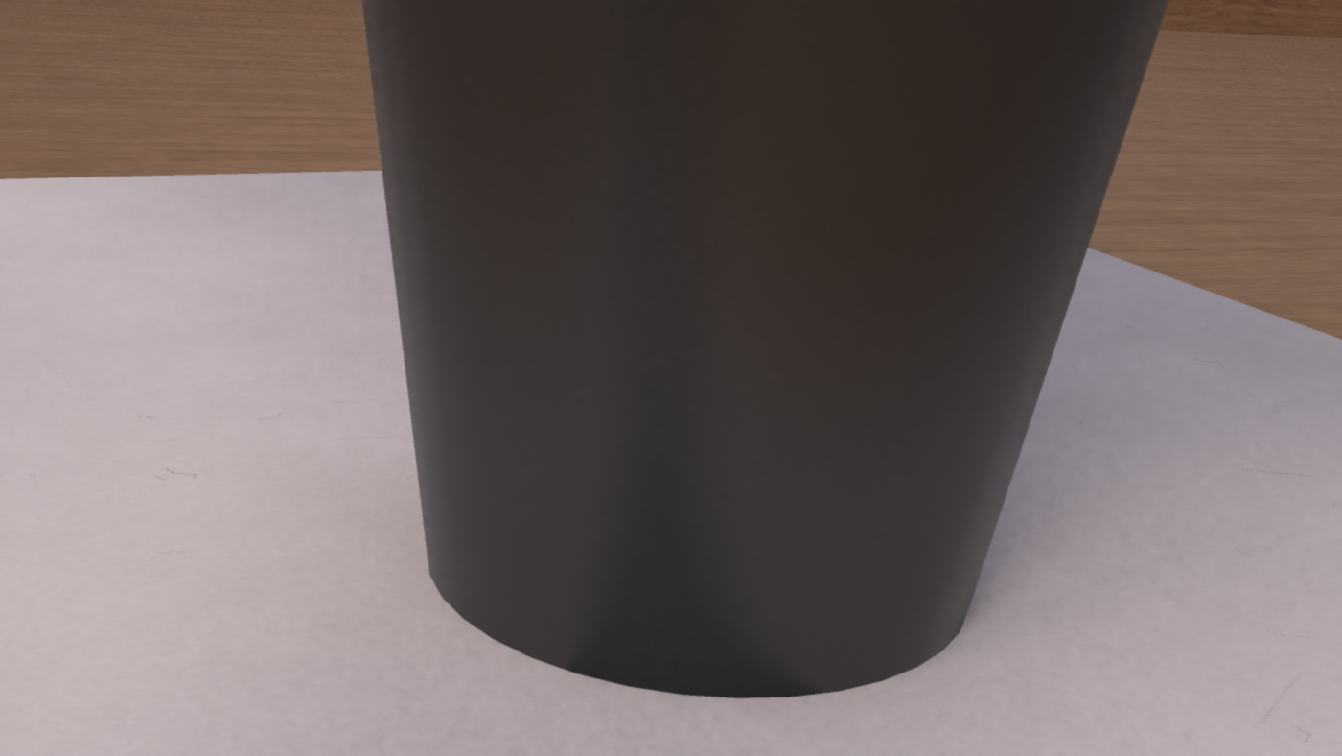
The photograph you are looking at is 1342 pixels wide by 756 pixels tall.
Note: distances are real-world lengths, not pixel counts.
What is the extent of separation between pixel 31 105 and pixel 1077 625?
6.281 ft

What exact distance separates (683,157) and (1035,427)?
11.3 cm

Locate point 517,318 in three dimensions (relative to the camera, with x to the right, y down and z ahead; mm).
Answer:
(-13, -5, 137)

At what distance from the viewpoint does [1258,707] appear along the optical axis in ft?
0.51

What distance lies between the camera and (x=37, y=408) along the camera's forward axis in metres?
0.20

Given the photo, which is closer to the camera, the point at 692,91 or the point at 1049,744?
the point at 692,91

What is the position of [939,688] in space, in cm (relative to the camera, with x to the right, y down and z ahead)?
(2.5, 2.8, 15.3)

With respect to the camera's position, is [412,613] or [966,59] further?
[412,613]

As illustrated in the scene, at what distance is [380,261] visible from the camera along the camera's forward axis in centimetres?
27.7

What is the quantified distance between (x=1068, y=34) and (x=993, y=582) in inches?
2.67

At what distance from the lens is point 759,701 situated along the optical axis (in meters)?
0.15

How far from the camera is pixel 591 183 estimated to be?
129mm

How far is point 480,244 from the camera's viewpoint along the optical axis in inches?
5.40

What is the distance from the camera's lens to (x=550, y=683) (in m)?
0.15

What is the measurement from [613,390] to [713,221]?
1.7cm

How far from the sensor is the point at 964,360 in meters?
0.14

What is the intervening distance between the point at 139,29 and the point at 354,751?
8.487 feet

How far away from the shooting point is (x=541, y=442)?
14.1cm

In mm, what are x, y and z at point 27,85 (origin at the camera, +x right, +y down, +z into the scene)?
(-773, -351, 2002)

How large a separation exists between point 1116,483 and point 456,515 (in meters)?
0.09
